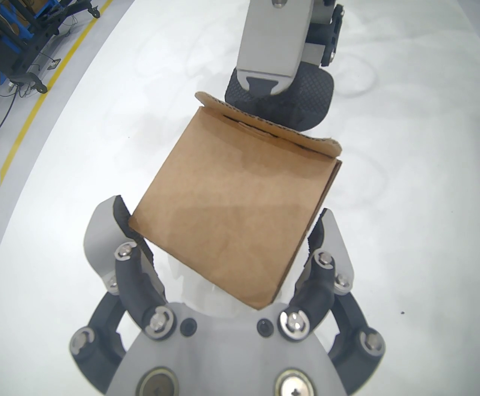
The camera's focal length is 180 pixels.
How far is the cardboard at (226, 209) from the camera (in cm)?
8.5
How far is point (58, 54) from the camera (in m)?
1.47
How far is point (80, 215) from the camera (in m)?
0.19
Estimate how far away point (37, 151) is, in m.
1.13
